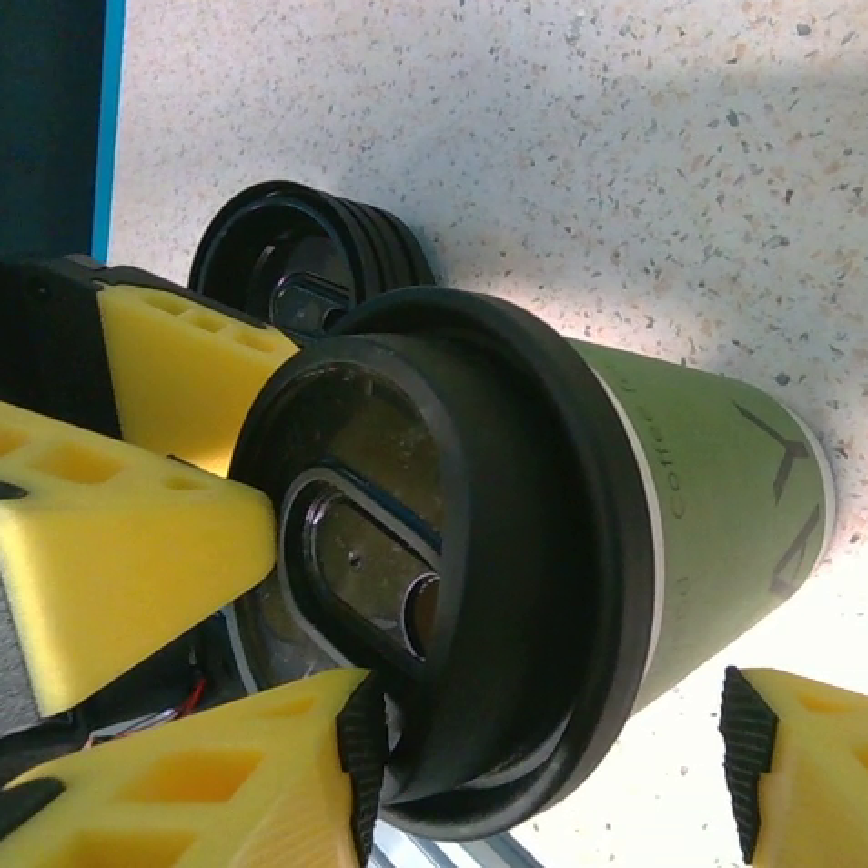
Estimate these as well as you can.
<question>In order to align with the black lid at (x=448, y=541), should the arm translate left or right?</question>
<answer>left</answer>
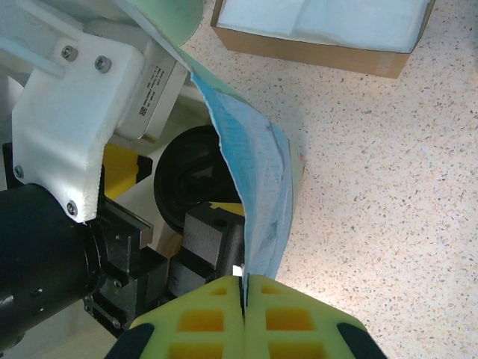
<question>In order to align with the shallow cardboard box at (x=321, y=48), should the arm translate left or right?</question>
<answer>right</answer>
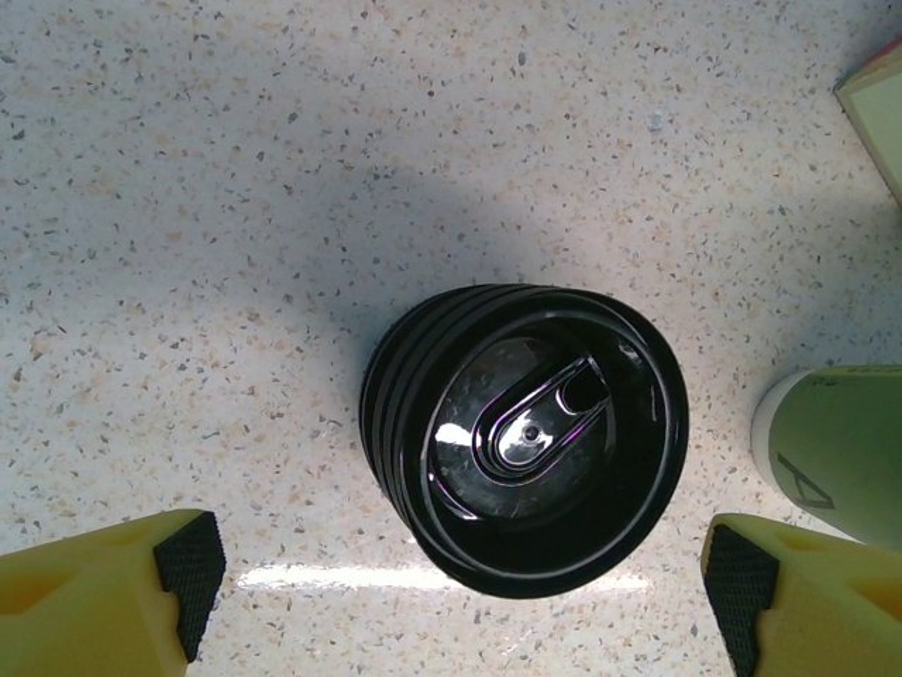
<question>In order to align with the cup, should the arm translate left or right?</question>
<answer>right</answer>
